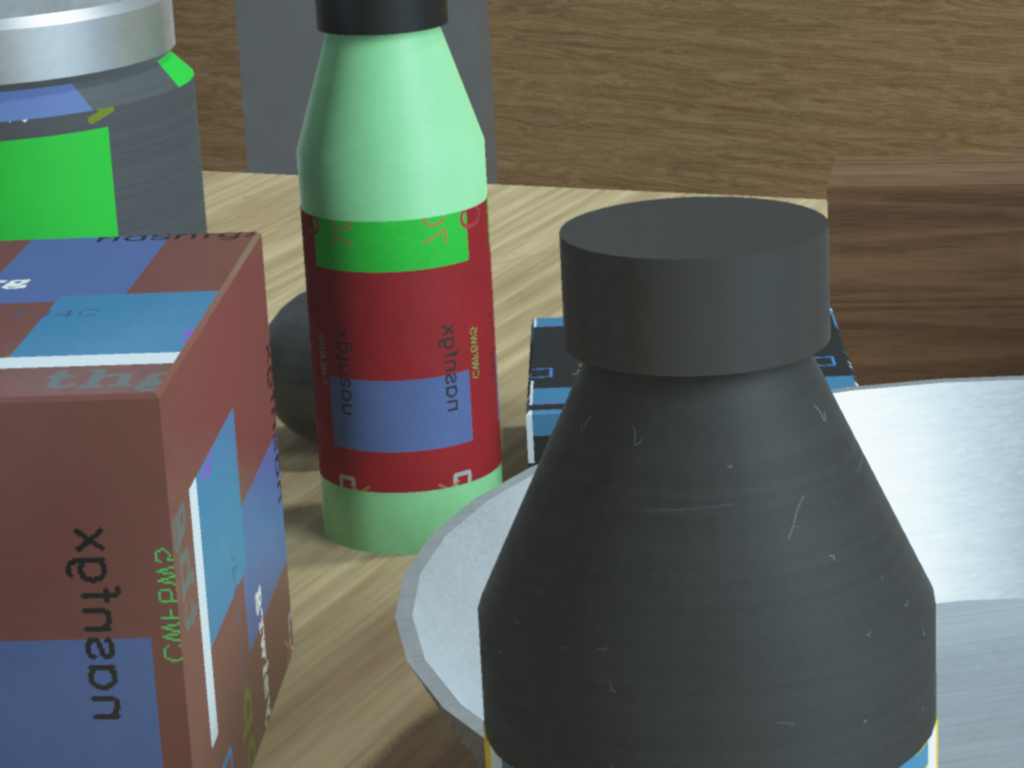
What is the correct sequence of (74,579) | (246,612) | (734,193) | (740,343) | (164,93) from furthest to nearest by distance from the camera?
(734,193)
(164,93)
(246,612)
(74,579)
(740,343)

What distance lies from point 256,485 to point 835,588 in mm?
253

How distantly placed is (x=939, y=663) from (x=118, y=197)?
7.62 inches

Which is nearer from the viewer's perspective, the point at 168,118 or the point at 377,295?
the point at 168,118

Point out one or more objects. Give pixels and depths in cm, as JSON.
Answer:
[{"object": "bottle", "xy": [704, 521], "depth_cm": 29.2}]

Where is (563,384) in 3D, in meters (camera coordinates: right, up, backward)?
(0.012, 0.000, -0.652)

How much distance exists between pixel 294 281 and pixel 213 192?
0.489 ft

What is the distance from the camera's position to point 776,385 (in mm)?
296

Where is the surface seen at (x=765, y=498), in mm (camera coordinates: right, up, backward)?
(27, -12, -293)

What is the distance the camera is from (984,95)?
160.84 inches

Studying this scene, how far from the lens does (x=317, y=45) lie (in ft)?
11.087

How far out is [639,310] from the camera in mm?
291

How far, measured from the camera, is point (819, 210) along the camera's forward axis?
0.943 metres

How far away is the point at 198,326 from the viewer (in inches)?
18.87

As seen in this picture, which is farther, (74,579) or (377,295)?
(377,295)

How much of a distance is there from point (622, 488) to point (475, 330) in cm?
32.9

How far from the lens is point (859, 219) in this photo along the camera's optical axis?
0.724m

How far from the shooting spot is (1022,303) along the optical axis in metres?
0.723
